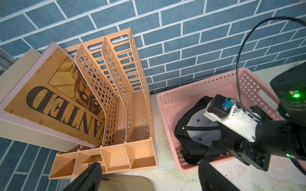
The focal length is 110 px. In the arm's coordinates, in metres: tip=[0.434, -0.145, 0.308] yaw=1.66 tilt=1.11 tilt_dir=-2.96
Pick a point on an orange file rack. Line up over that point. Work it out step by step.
Orange file rack: at (125, 92)
Going straight down, the gripper lands at: (167, 179)
Error right in the picture: about -0.129 m
Error up in the picture: about 0.260 m
Picture right, in the arm's axes = (cos(yaw), sin(yaw)) = (cos(1.66), sin(1.66)) = (-0.089, 0.996)
Picture up, in the arm's axes = (-sin(yaw), cos(yaw)) = (-0.996, -0.089)
Move = error right * picture right + error up * picture up = -0.129 * (-0.089, 0.996) + 0.260 * (-0.996, -0.089) = (-0.247, -0.152) m
Goal = tip + move = (0.434, -0.145) + (-0.247, -0.152) = (0.187, -0.297) m
Distance to move = sqrt((-0.247)^2 + (-0.152)^2) = 0.290 m
Lined up already (within 0.02 m)? 0.290 >= 0.02, so no
